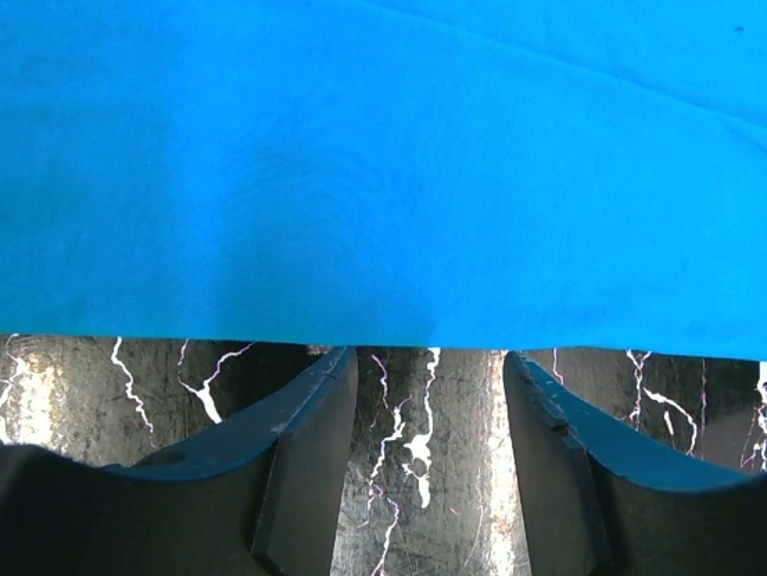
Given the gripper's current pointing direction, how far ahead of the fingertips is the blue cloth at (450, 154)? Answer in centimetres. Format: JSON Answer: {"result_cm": 9.0}
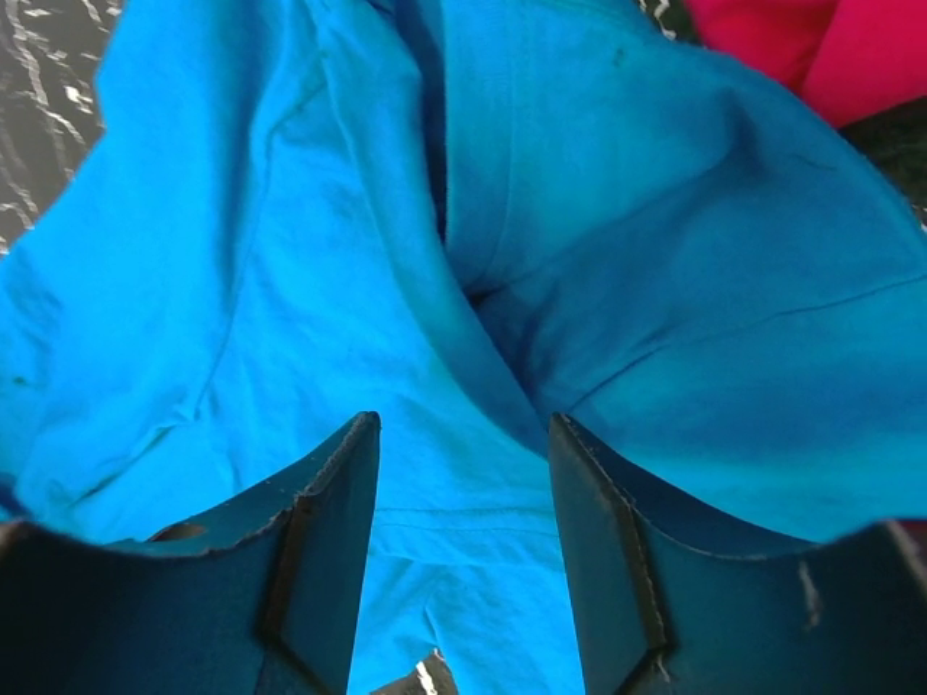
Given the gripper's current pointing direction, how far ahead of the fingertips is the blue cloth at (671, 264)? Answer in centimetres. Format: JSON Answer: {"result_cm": 3.3}
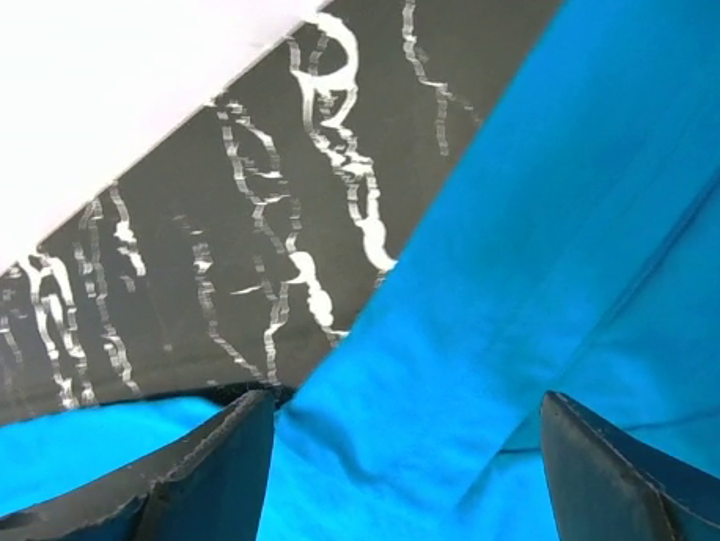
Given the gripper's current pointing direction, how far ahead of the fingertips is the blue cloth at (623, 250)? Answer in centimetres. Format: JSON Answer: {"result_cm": 3.4}
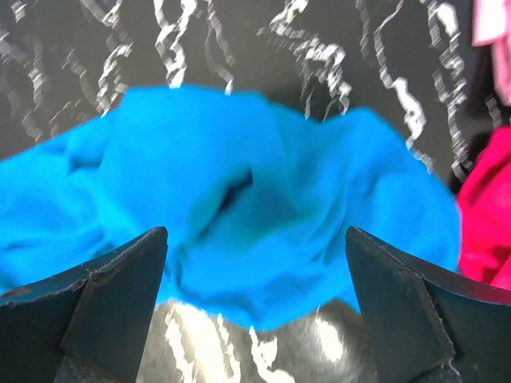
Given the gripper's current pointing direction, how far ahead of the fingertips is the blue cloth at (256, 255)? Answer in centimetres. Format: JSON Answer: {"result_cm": 2.2}
